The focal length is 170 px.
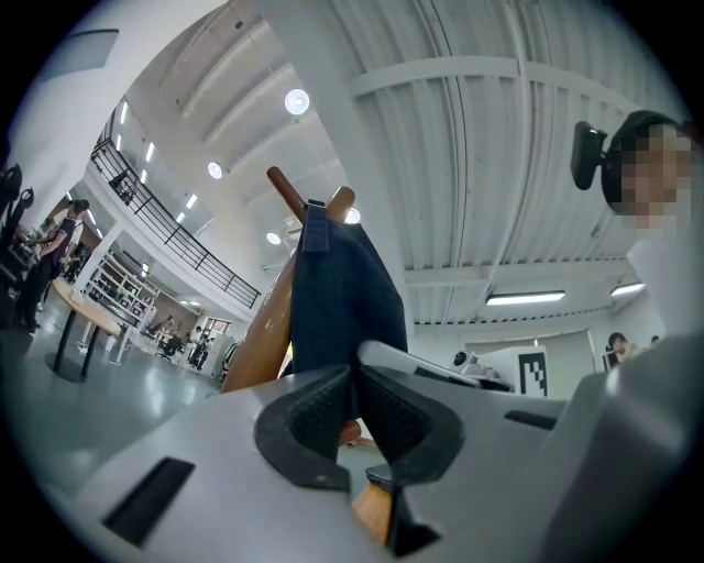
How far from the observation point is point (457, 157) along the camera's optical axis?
37.57 inches

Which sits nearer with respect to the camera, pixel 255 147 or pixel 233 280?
pixel 255 147

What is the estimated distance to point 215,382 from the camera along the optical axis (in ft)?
10.476

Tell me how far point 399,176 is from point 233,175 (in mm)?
4868

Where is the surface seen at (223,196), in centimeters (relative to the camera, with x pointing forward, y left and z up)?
(377.3, 376.9, 251.4)

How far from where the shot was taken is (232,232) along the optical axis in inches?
171.15

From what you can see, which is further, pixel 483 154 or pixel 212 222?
pixel 212 222

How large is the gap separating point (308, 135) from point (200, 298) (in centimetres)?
558.8

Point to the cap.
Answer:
(341, 291)

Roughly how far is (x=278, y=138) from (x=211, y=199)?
2593 mm

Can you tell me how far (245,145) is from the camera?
2915 mm

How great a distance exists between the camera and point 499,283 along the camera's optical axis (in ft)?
6.057

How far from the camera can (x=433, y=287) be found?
2391 millimetres

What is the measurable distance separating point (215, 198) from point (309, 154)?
3019 millimetres

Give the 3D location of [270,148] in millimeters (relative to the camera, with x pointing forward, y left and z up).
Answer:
(3013, 1955, 3126)

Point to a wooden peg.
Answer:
(289, 194)

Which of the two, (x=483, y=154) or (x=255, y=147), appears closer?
(x=483, y=154)

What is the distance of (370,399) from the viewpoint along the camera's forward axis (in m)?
0.090

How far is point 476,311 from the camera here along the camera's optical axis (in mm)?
2457
